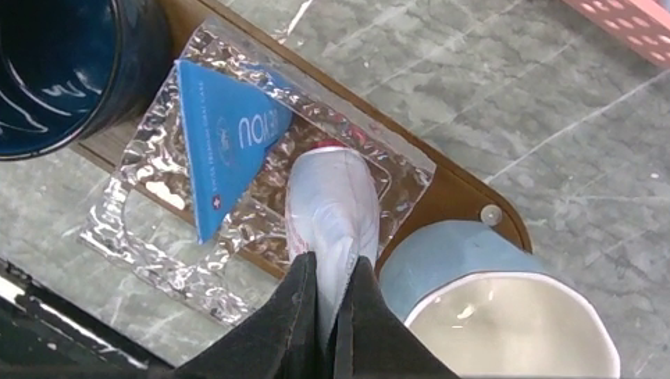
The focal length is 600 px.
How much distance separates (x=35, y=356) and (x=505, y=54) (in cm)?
31.5

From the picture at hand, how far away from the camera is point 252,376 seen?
0.250 ft

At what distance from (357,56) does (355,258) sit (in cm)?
20.3

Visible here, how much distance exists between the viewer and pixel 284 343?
89 mm

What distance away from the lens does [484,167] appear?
332 millimetres

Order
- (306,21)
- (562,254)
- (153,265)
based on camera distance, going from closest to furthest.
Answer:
(153,265), (306,21), (562,254)

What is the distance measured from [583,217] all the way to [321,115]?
0.631ft

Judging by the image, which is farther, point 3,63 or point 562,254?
point 562,254

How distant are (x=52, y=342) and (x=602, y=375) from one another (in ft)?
0.968

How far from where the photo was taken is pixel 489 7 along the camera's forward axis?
0.315 meters

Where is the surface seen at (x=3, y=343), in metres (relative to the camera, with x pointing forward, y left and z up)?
(0.350, 0.190, -0.089)

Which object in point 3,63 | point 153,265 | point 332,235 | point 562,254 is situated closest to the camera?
point 332,235

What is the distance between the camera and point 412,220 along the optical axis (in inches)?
12.10

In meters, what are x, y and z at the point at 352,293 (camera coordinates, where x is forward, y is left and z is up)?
(0.113, -0.003, -0.020)

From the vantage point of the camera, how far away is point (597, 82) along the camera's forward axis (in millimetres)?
323

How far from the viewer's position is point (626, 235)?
339 millimetres

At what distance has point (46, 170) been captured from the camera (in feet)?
1.092

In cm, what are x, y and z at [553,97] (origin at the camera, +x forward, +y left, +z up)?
(32.4, -12.0, 5.0)

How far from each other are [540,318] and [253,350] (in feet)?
0.524

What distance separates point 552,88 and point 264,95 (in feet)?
0.601

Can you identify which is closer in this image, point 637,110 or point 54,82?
point 54,82

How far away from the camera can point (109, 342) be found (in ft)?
1.153

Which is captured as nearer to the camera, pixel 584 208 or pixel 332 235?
pixel 332 235
